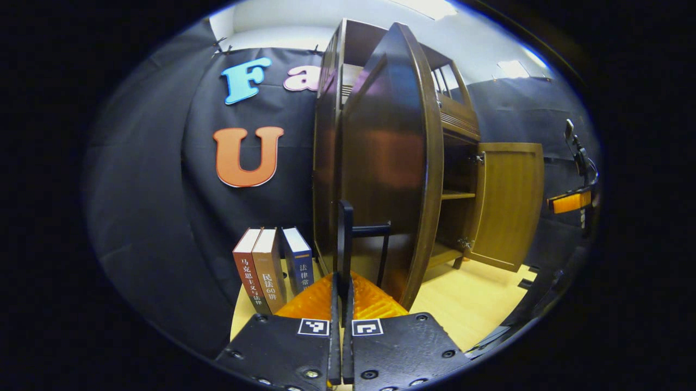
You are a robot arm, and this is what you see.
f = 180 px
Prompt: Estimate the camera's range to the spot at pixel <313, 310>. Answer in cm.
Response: Roughly 7.7 centimetres from the viewpoint.

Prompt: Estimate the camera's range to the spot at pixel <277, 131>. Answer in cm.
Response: Roughly 65.9 centimetres from the viewpoint.

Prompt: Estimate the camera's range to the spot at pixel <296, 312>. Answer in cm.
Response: Roughly 7.4 centimetres from the viewpoint.

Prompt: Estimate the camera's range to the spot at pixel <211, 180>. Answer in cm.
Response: Roughly 58.0 centimetres from the viewpoint.

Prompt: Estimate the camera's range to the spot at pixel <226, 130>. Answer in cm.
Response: Roughly 57.1 centimetres from the viewpoint.

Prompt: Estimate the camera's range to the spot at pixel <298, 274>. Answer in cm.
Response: Roughly 31.3 centimetres from the viewpoint.

